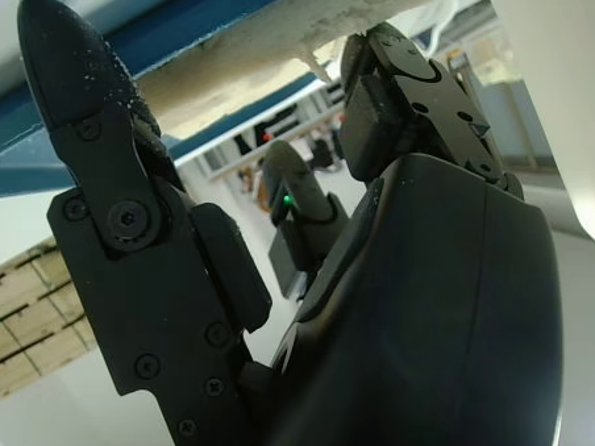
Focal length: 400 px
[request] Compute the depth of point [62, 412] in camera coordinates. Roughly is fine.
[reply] 10 feet
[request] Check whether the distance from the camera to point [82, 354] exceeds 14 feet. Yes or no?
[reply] no
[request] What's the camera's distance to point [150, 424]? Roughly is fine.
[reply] 11 feet
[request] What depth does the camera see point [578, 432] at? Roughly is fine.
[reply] 7 feet
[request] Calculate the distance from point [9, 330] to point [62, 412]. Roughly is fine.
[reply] 3 feet
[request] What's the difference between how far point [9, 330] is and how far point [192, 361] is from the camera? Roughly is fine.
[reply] 9 feet
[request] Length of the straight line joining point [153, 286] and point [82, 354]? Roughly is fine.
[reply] 11 feet
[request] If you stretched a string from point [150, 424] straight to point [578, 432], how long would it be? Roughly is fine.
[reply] 10 feet
